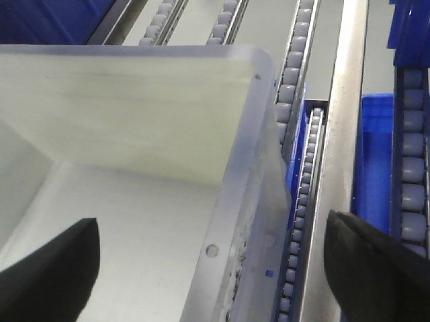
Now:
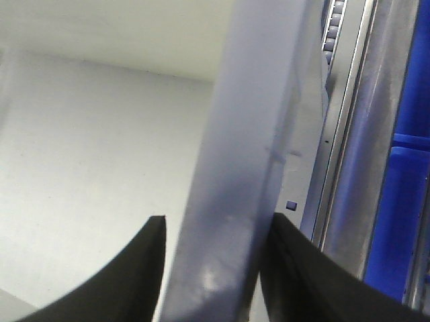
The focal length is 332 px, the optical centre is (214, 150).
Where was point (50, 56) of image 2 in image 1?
[71, 154]
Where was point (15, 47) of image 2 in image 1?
[42, 147]
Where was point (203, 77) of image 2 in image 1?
[196, 165]
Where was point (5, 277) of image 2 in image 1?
out of view
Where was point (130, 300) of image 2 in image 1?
on the gripper
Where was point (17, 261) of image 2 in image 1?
out of view
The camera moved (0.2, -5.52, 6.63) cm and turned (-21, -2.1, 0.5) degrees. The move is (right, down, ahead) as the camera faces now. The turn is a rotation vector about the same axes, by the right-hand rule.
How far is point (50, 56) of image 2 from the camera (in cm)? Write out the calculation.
Same point in image 1: (71, 154)
Lens distortion: small
Corrected for the turn = (71, 154) rotated by (21, 2.1, -0.5) degrees = (76, 29)
Shift in y = 29 - 56 = -27 px
Pixels from centre = 29 - 150 = -121 px
Depth = (focal length × move down - pixels from centre × move ahead) / shift = (332 × (-5.52) - (-121) × 6.63) / (-27) = (-1832.64 - (-802.23)) / (-27) = -1030.41 / (-27) = 38.2 cm
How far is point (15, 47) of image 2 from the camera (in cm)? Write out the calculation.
Same point in image 1: (42, 147)
Lens distortion: small
Corrected for the turn = (42, 147) rotated by (21, 2.1, -0.5) degrees = (45, 22)
Shift in x = 45 - 15 = 30 px
Pixels from centre = 45 - 214 = -169 px
Depth = (focal length × move right - pixels from centre × move ahead) / shift = (332 × 0.2 - (-169) × 6.63) / 30 = (66.4 - (-1120.47)) / 30 = 1186.87 / 30 = 39.6 cm
